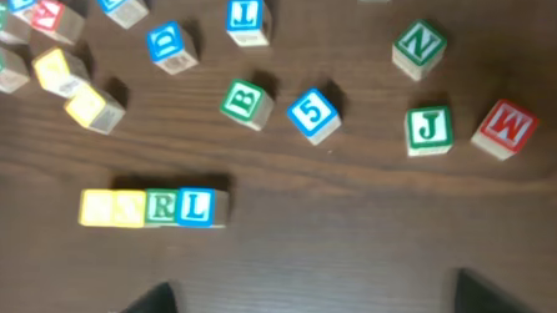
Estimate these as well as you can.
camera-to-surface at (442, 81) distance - 0.321 m
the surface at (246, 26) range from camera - 0.341 m
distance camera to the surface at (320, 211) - 0.331 m
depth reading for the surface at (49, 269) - 0.390 m
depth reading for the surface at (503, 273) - 0.287 m
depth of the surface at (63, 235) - 0.392 m
